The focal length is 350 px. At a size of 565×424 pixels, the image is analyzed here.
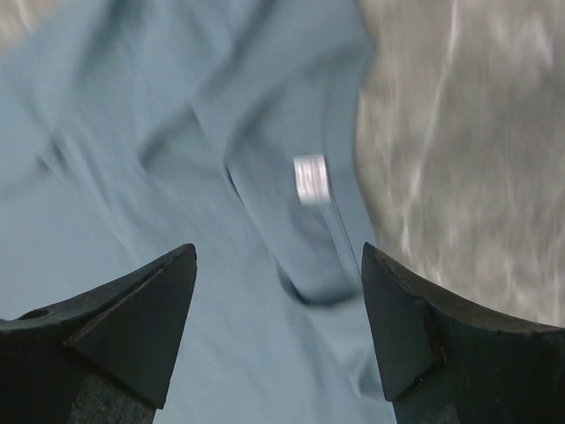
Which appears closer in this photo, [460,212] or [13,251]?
[460,212]

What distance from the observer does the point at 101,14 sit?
9.51 inches

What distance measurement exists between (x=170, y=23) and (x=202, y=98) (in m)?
0.05

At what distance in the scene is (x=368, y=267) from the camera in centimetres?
13.5

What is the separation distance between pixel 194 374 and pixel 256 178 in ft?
0.56

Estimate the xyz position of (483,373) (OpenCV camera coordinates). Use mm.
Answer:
(32, 27, 56)

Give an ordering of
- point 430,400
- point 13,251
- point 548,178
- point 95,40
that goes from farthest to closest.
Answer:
1. point 13,251
2. point 95,40
3. point 548,178
4. point 430,400

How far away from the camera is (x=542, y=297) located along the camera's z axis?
0.759ft

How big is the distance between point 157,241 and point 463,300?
23.2cm

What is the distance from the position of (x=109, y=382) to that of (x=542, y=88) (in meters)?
0.26

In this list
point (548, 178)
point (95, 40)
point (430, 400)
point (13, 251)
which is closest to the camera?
point (430, 400)

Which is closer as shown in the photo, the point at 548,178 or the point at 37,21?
the point at 548,178

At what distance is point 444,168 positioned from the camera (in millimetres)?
226

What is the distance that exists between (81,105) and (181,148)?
3.31 inches

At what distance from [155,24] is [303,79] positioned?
0.11m

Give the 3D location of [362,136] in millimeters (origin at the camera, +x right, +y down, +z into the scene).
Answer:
(48, -49, 230)

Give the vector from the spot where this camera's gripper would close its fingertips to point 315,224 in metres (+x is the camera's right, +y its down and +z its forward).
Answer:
(0.024, -0.008, 0.097)

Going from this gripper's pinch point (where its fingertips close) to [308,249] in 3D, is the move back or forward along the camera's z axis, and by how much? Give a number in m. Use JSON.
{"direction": "forward", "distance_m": 0.101}

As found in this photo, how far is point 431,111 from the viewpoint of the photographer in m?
0.22

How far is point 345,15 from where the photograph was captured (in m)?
0.22

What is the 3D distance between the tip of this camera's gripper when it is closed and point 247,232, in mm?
109

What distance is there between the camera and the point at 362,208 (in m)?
0.24

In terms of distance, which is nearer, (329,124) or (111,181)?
(329,124)

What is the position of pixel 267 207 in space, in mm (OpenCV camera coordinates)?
(-16, -2, 249)

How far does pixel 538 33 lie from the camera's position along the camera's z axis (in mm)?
204

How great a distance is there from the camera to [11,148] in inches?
10.74

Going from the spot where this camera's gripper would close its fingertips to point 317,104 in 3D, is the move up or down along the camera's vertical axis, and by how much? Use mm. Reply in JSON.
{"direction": "up", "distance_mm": 89}
